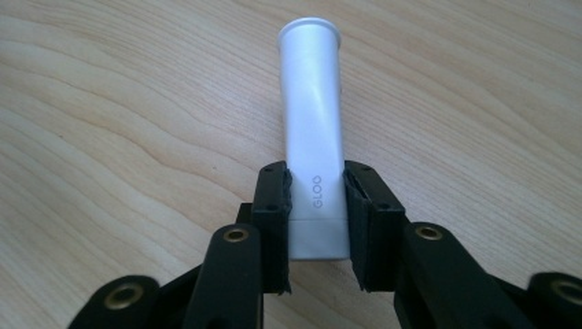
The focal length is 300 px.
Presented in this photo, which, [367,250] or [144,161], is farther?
[144,161]

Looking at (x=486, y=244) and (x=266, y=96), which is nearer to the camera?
(x=486, y=244)

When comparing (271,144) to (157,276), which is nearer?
(157,276)

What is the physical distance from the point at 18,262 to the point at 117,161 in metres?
0.054

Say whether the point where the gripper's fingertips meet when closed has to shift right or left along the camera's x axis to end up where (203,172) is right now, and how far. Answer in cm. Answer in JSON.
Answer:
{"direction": "left", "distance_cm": 4.8}

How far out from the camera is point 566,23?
178 mm

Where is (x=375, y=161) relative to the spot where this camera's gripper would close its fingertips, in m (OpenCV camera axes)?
(0.031, -0.008, 0.028)

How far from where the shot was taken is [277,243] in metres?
0.071

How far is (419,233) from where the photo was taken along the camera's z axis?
2.62 inches

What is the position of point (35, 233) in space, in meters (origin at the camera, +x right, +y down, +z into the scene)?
(-0.107, 0.029, 0.124)

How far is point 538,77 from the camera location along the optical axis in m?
0.162

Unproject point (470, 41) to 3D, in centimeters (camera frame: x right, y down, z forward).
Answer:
(10.4, -7.1, 17.1)

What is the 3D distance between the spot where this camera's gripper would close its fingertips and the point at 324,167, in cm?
3.1

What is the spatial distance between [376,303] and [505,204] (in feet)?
0.245

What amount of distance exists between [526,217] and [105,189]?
187 mm

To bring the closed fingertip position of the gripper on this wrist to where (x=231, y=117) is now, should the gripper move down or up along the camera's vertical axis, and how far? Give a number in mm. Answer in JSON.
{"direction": "up", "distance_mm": 30}

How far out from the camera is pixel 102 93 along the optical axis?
15.2 centimetres

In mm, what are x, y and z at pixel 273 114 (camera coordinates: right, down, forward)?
(-8, -25, 149)

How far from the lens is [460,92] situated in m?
0.157

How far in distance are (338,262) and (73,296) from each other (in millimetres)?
104

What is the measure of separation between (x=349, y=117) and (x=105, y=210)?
12.0 centimetres

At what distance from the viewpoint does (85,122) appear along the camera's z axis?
145 millimetres

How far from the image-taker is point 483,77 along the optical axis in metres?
0.161

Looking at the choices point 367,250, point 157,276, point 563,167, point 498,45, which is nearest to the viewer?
point 367,250

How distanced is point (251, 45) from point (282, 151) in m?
0.068

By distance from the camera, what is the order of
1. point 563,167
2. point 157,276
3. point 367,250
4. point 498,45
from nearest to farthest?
point 367,250 → point 157,276 → point 563,167 → point 498,45

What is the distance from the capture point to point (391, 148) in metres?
0.143
